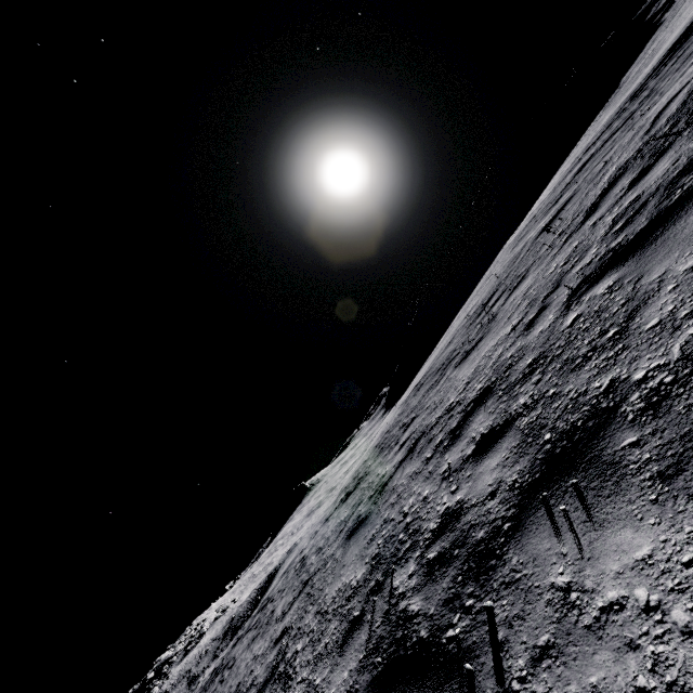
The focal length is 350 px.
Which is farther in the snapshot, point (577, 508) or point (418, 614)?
point (418, 614)

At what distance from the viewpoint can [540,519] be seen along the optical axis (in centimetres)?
208

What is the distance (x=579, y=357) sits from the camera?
9.37 ft

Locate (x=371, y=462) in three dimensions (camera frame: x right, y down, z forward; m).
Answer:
(0.76, 3.47, 10.33)

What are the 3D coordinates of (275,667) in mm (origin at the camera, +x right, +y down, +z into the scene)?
(-1070, 4843, 5227)

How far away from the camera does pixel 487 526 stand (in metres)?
2.52

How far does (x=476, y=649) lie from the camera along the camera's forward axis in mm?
1887

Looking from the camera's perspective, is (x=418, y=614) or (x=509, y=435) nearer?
(x=418, y=614)

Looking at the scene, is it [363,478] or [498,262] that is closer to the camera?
[363,478]

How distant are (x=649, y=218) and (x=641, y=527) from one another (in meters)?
3.30

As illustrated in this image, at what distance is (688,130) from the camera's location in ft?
13.3

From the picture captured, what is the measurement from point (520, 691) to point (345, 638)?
8.25ft

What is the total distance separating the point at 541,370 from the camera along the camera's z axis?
332 cm

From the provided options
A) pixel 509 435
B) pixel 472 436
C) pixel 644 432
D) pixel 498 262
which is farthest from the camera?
pixel 498 262

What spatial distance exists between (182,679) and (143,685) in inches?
435

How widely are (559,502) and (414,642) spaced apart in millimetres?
1447

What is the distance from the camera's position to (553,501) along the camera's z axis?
2.08 metres

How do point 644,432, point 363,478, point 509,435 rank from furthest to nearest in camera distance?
1. point 363,478
2. point 509,435
3. point 644,432

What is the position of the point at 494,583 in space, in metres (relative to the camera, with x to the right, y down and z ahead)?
(0.89, 1.43, 2.09)

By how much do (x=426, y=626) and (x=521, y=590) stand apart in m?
0.93

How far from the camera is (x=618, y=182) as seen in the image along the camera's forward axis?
16.9ft

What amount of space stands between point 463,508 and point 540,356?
67.7 inches

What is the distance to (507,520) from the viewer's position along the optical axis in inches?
93.0
